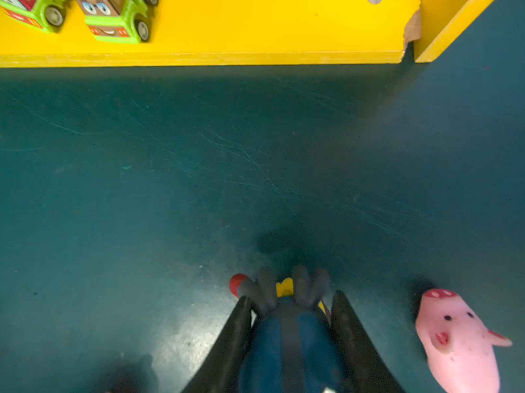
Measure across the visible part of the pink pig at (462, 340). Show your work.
True size ≈ 3.6 cm
Edges: (433, 374), (480, 320)
Size in pixels = sqrt((480 - 433)^2 + (374 - 320)^2) = 72 px
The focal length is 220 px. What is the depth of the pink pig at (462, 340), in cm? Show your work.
Distance from the camera = focal length * true size / size in pixels = 220 * 3.6 / 72 = 11.0 cm
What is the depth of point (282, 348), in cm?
6.7
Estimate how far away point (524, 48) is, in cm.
15.1
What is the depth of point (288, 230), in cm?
14.2
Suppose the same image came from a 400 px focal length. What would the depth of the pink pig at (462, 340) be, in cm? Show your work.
Distance from the camera = focal length * true size / size in pixels = 400 * 3.6 / 72 = 20.0 cm
